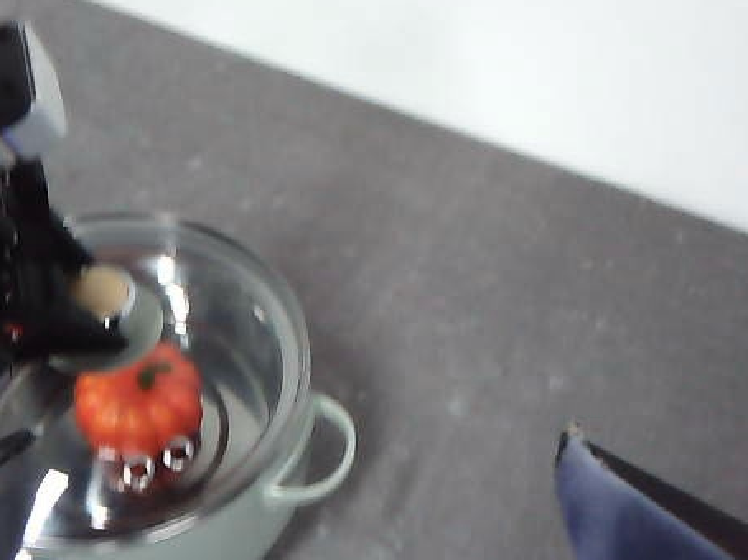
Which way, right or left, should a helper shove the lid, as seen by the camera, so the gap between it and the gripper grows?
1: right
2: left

2: left

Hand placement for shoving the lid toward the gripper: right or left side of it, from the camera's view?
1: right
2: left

2: left

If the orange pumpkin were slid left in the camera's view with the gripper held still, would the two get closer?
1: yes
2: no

2: no

